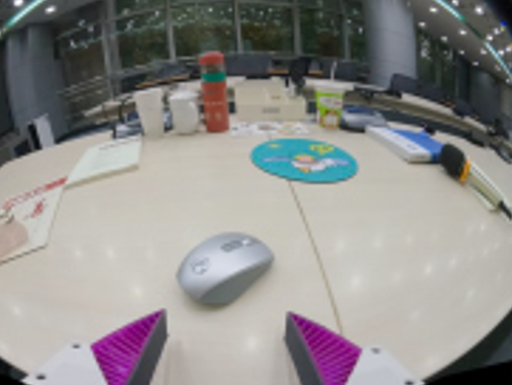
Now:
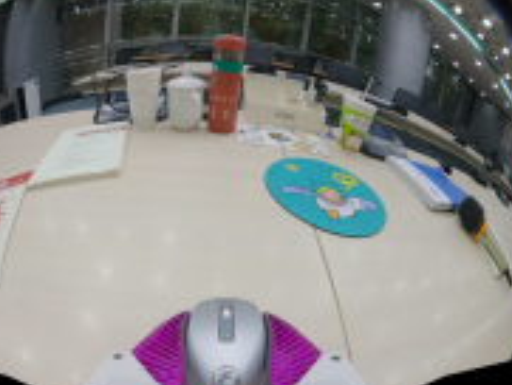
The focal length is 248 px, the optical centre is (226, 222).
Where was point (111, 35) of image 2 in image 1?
[112, 65]
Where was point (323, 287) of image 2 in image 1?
[293, 213]
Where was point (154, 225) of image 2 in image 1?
[166, 192]
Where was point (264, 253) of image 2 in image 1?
[246, 198]
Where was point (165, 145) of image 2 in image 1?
[173, 146]
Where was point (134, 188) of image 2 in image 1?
[150, 174]
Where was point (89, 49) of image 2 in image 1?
[92, 82]
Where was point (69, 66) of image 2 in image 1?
[76, 100]
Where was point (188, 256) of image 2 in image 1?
[190, 205]
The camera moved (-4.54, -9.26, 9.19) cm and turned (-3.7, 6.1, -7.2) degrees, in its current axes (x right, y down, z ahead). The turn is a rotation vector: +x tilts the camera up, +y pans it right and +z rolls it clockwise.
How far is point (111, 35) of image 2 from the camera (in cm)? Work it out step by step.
In image 1: (112, 65)
Lens distortion: too large to triangulate
Depth by eye ≈ 350.0 cm
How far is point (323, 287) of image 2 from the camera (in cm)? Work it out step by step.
In image 1: (293, 213)
Lens distortion: too large to triangulate
Depth by eye ≈ 24.1 cm
